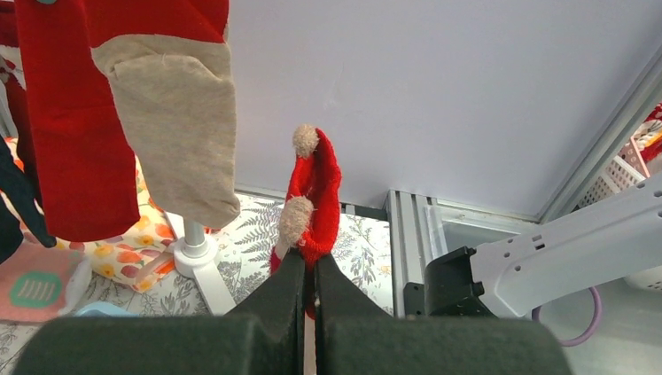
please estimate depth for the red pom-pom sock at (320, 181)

14.9 centimetres

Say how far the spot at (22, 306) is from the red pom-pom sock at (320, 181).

45.4 centimetres

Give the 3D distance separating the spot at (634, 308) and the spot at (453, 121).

40.5 centimetres

